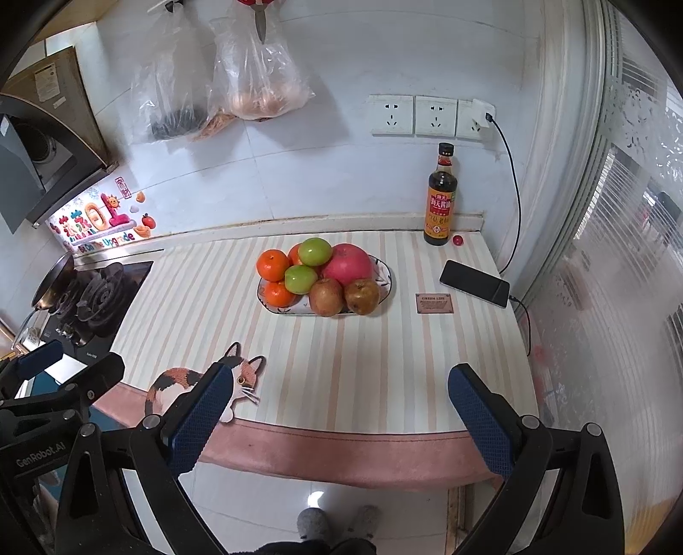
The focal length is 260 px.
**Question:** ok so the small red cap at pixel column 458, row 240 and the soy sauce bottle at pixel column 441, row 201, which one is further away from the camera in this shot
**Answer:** small red cap

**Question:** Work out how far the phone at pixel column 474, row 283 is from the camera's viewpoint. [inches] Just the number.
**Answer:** 20.4

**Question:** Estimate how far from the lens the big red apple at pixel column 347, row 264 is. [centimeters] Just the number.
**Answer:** 48.6

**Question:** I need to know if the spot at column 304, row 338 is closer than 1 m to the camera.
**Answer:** yes

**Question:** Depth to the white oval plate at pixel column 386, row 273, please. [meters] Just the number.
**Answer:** 0.538

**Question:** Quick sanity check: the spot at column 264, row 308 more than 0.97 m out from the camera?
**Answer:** no

